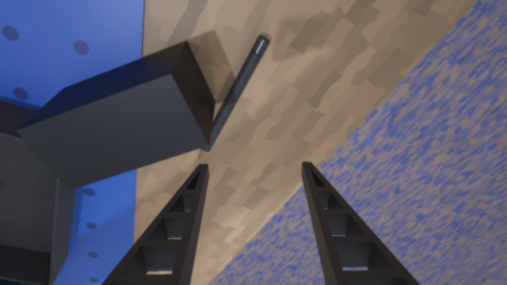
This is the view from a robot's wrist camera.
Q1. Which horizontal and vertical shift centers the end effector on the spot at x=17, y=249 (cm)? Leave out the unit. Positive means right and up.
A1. (-29.5, -21.6)

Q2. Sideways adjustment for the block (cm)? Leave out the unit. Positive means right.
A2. -9.2

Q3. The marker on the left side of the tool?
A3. Yes

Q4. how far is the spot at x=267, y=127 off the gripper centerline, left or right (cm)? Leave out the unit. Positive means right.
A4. +1.4

